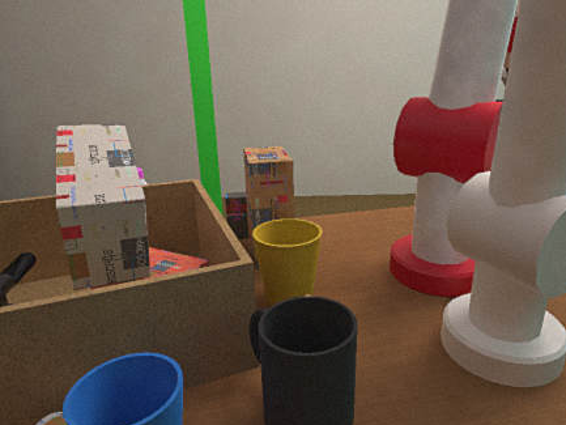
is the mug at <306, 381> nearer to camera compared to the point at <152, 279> Yes.
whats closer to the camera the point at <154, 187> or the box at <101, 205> The box at <101, 205>.
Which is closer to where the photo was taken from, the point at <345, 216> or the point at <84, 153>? The point at <84, 153>.
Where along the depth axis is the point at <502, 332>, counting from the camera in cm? 39.9 cm.
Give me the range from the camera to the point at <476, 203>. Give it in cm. 39.1 cm.
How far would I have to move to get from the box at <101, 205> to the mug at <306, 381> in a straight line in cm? 23.5 cm.
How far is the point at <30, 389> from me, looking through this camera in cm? 36.5 cm.
